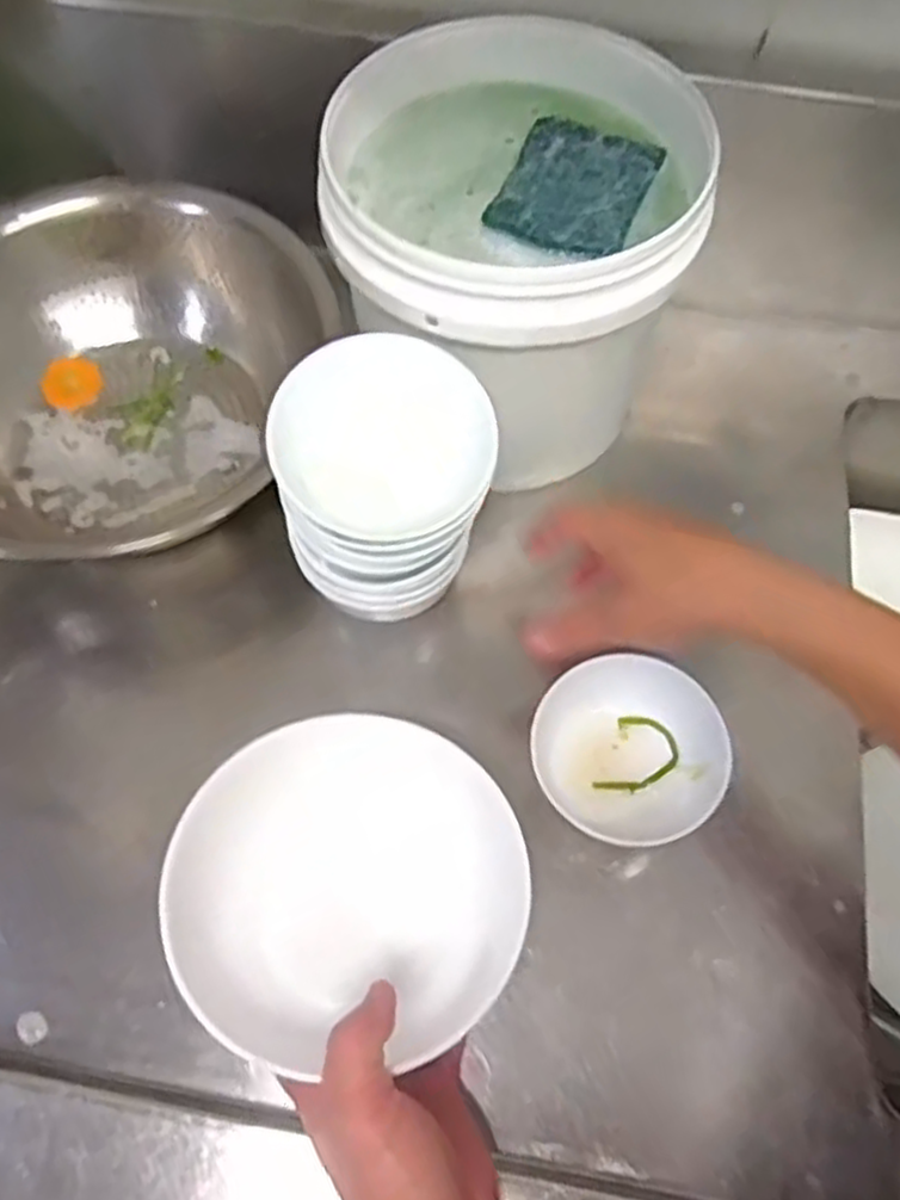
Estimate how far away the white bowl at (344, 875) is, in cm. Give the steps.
Endpoints: (157, 898), (531, 898)
Real size ≈ 19.1 cm
Size in the image = 531 − 157 = 374 px
Focal length ≈ 880 px
Depth = focal length × real size / size in the image = 880 × 19.1 / 374 = 44.9 cm
